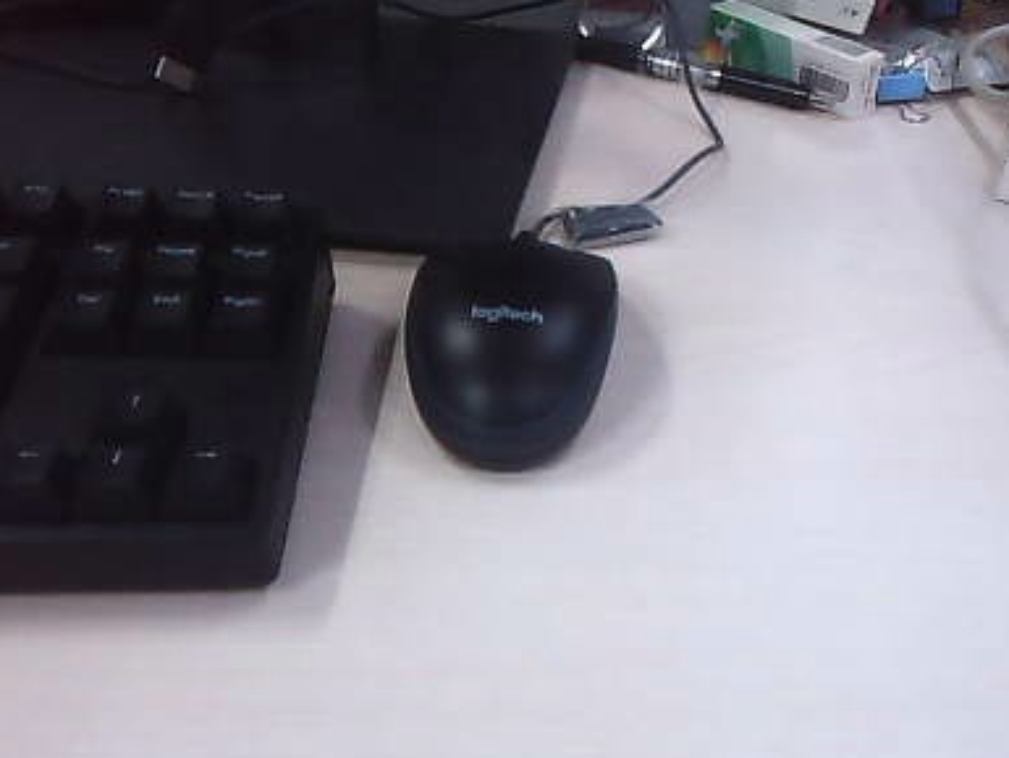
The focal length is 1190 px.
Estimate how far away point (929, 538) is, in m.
0.32
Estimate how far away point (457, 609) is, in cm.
29.0
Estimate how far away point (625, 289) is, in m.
0.42
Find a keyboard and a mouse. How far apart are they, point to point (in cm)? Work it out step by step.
Keyboard: at (19, 379), depth ≈ 29.9 cm
Mouse: at (512, 347), depth ≈ 32.6 cm
Offset in the image plane ≈ 12.1 cm
Depth offset = 32.6 − 29.9 = 2.7 cm
Total distance = √(offset in the image plane² + depth offset²) = √(12.1² + 2.7²) = 12.4 cm
